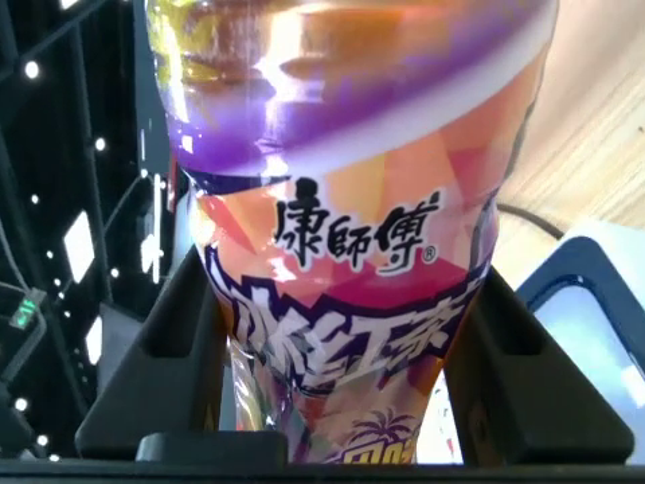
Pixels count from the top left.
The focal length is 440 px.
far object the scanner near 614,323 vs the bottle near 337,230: the scanner
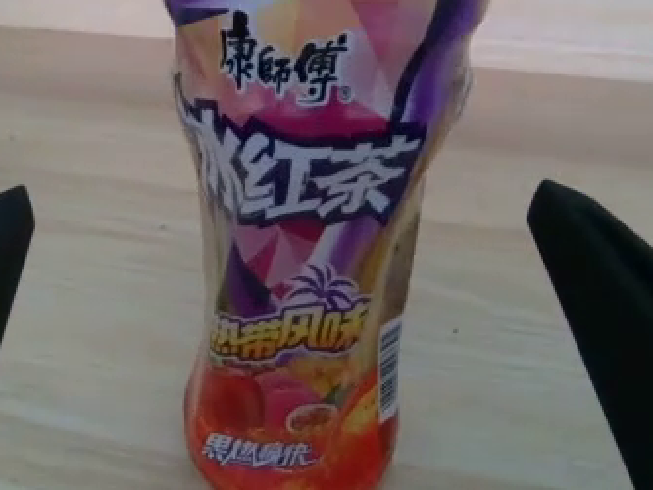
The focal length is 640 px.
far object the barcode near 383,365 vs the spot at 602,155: the spot at 602,155
